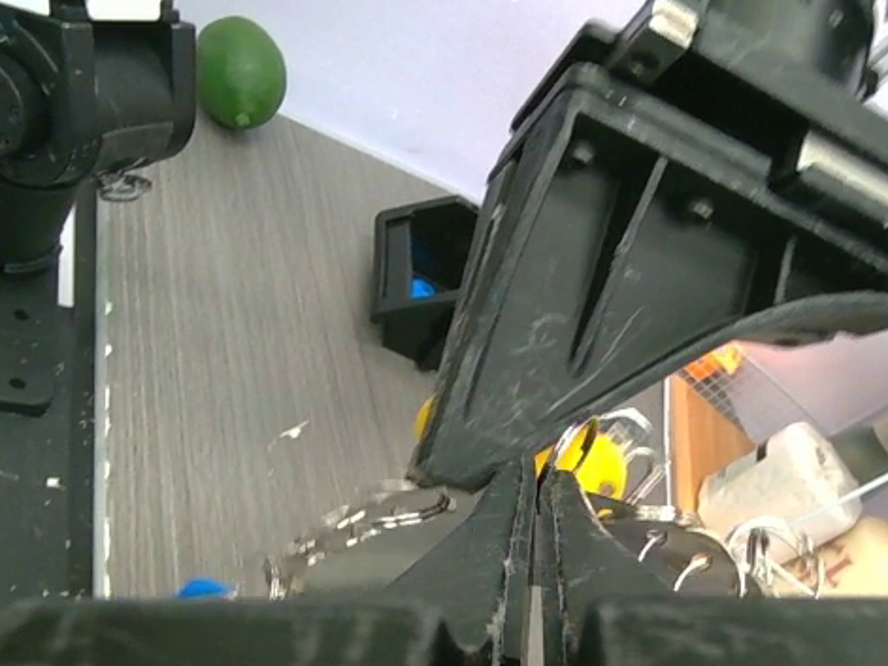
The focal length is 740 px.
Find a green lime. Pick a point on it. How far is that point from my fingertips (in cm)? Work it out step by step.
Where the fingertips would meet: pixel (535, 481), depth ≈ 14.9 cm
Green lime: pixel (242, 70), depth ≈ 51.6 cm
Forward = object depth − fingertip depth = 51.6 − 14.9 = 36.7 cm
Right of the fingertips ≈ -21.4 cm
Down from the fingertips ≈ -24.4 cm
Distance = √(forward² + right² + down²) = √(36.7² + (-21.4)² + (-24.4)²) = 49.0 cm
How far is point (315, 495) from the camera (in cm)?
41.1
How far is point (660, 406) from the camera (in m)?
0.768
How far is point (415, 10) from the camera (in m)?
0.646
